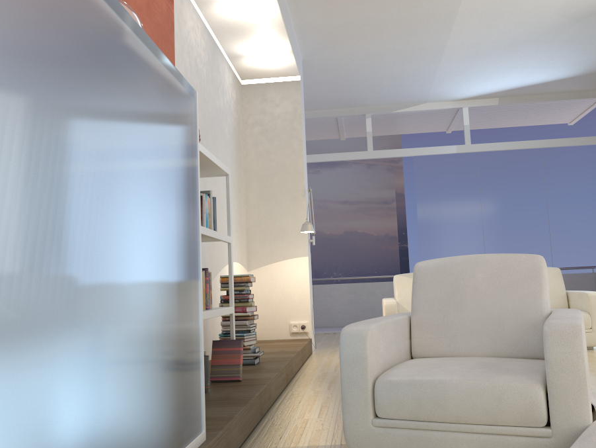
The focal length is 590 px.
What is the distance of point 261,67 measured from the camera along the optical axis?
6662 mm

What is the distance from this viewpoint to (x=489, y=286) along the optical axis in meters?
2.74

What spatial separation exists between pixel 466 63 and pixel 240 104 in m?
3.12

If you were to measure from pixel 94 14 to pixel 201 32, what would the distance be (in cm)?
395

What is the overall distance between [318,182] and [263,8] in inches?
383

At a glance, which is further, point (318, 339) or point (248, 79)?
point (318, 339)

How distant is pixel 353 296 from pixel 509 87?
4.27 metres

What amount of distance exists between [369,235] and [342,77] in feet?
26.5

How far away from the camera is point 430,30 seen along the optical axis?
664 centimetres

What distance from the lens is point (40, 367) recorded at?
3.83 ft

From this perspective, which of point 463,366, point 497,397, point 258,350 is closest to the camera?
point 497,397

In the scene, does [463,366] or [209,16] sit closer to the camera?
[463,366]

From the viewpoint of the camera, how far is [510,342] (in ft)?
8.56

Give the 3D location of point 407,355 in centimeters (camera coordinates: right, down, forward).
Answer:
(52, 63, 279)

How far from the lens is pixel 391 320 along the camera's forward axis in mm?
2644

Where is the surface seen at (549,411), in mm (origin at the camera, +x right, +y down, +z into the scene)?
(881, 655, 2046)

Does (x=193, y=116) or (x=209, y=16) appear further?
(x=209, y=16)

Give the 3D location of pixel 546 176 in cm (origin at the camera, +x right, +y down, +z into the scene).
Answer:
(387, -74, 905)

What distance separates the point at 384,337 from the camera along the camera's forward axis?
252 centimetres

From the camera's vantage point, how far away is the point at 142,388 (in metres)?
1.68

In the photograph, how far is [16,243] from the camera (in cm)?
111

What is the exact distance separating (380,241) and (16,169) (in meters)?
15.0

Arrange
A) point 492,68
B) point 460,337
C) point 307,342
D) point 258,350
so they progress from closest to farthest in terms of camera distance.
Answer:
point 460,337
point 258,350
point 307,342
point 492,68
